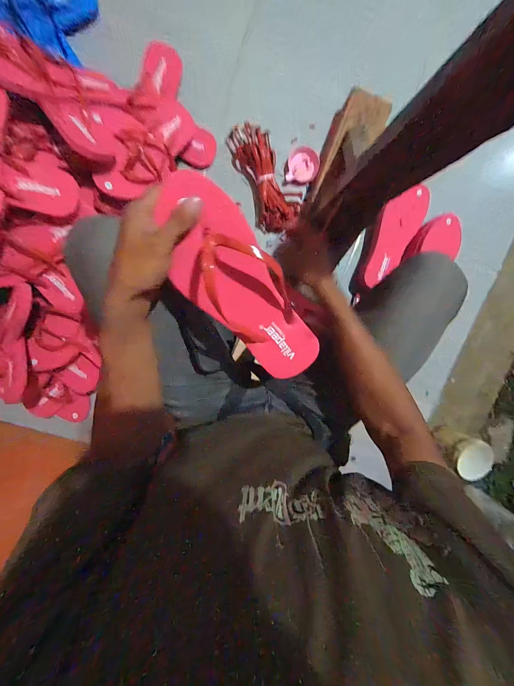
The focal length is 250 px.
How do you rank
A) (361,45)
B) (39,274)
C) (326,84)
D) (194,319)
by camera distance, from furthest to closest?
(326,84)
(361,45)
(39,274)
(194,319)

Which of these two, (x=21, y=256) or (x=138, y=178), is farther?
(x=138, y=178)

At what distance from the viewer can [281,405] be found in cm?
42.8

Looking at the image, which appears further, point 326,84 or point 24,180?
point 326,84

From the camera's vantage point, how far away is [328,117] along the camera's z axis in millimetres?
578

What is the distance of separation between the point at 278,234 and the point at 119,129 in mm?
355

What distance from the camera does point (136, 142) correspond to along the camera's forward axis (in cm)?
47.9

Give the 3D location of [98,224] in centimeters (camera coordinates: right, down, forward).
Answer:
(-29.6, -22.0, 47.4)

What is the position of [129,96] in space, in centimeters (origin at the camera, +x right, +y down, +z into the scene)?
(-25.1, -48.1, 49.7)

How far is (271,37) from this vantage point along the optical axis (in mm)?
521

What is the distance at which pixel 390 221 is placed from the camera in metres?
0.59

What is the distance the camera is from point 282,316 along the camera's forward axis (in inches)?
11.79

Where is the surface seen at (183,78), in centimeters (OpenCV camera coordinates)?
(-15.5, -55.5, 53.4)

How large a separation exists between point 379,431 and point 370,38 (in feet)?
2.35

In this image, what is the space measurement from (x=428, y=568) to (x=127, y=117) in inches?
29.47

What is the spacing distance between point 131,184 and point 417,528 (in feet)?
2.17

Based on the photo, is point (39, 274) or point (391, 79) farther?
point (391, 79)

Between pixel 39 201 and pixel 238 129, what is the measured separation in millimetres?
412

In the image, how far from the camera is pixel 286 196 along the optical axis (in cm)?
60.4

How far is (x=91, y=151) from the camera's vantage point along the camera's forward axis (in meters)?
0.43

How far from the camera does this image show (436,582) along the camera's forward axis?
0.575ft

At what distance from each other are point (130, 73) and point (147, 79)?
0.367 ft

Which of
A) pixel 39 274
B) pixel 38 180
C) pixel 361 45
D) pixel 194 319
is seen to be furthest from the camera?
pixel 361 45
